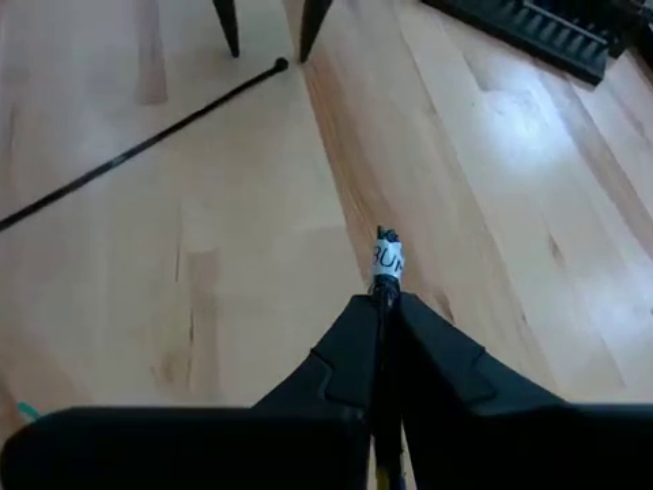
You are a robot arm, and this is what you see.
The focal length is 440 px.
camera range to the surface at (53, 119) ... 0.264 meters.
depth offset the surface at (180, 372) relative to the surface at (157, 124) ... -0.059 meters.
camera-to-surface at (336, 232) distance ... 0.261 meters.
